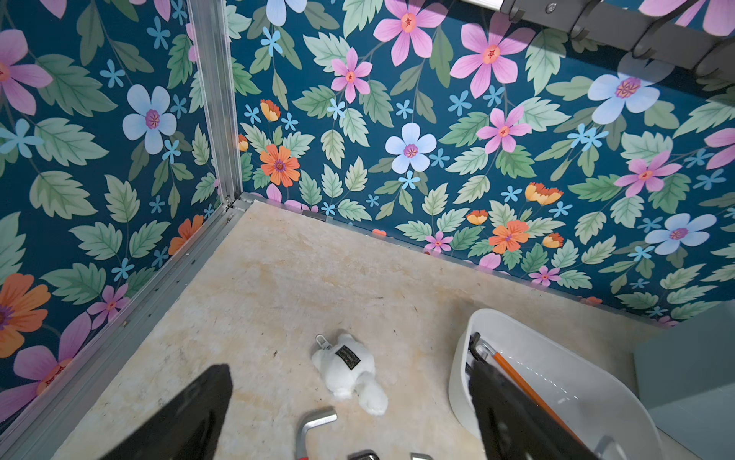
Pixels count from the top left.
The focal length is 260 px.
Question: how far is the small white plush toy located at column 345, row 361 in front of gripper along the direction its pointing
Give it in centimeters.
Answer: around 15.7 centimeters

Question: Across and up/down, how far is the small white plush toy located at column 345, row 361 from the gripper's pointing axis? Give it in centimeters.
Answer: 1.3 centimeters left; 19.5 centimeters down

